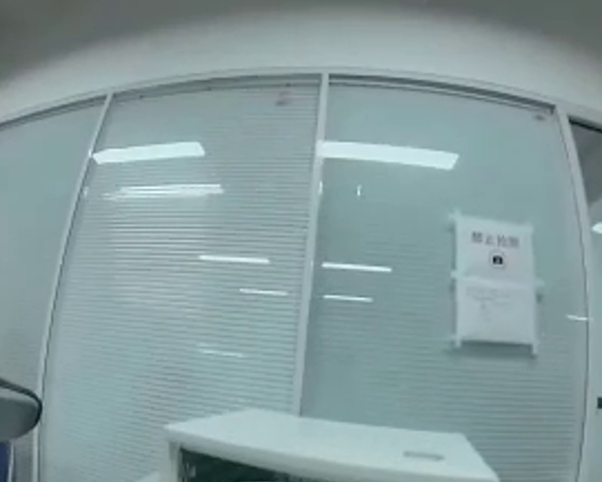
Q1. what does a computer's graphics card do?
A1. it handles the work of drawing images and video so they can be shown on a screen.

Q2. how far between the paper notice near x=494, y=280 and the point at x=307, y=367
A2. About 71.4 cm

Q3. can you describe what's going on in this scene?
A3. it's an indoor space with a wall of tall glass panels in pale frames, with what look like closed blinds behind some of them. a couple of sheets of paper are taped to the glass on the right, and a white box-like piece of furniture sits at the bottom. part of a dark-edged object pokes in at the left edge.

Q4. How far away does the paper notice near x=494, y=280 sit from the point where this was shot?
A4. About 107.4 cm

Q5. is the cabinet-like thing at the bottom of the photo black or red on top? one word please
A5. white

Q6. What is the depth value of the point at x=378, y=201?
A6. About 123.0 cm

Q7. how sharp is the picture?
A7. it's fairly soft and low-res, so fine print is hard to read.

